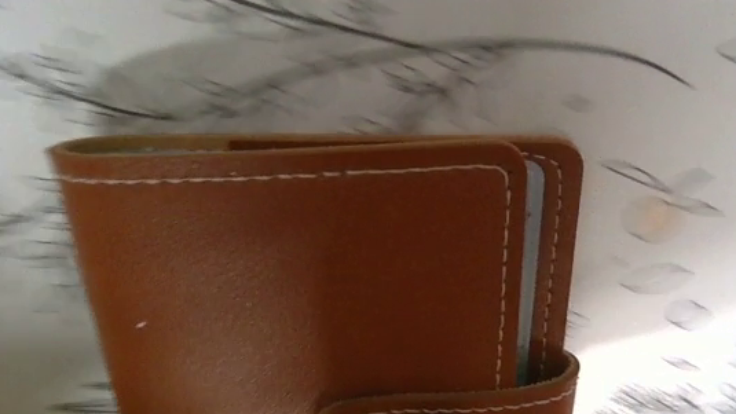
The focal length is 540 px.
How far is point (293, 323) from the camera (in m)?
0.085
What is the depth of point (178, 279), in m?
0.082
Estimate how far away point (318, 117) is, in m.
0.088
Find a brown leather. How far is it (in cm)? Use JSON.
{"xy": [301, 296], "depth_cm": 8.3}
